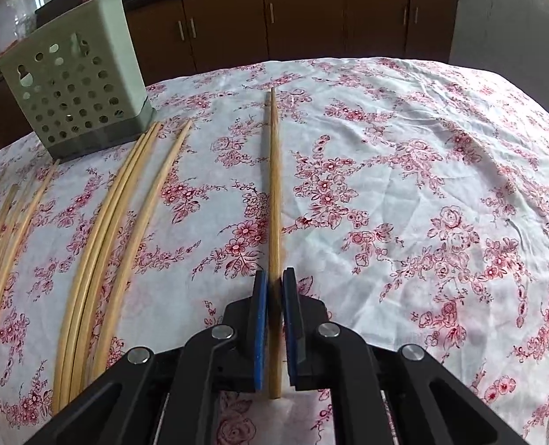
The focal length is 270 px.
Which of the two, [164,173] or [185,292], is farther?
[164,173]

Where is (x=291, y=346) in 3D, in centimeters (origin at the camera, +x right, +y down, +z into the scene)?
(0.5, 3.7, 7.4)

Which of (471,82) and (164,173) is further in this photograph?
(471,82)

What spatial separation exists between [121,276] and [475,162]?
261 millimetres

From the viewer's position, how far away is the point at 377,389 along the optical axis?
0.171 feet

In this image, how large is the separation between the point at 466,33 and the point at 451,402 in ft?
5.896

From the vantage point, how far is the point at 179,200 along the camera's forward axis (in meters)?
0.169

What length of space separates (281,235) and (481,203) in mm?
139

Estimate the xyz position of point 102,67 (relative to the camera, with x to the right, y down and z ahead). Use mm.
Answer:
(-140, -124, 161)

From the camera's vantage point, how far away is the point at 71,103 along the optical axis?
0.580 ft

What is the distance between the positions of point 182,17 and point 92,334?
132.7cm

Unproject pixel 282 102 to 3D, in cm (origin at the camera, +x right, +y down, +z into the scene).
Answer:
(0.7, -11.5, 24.3)

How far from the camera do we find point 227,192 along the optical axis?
169 mm

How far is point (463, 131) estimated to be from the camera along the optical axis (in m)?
0.193

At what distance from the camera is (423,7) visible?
95.9 centimetres

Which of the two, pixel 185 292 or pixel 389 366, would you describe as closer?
pixel 389 366

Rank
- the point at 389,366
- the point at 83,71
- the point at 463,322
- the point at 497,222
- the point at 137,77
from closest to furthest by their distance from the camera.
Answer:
the point at 389,366 < the point at 463,322 < the point at 497,222 < the point at 83,71 < the point at 137,77

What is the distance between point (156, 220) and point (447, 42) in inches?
72.24

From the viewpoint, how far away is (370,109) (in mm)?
227

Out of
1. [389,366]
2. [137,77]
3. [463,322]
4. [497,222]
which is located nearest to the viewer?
[389,366]

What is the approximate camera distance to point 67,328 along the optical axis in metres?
0.112

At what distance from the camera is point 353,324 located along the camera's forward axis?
112mm

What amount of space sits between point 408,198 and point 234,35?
1.279 m
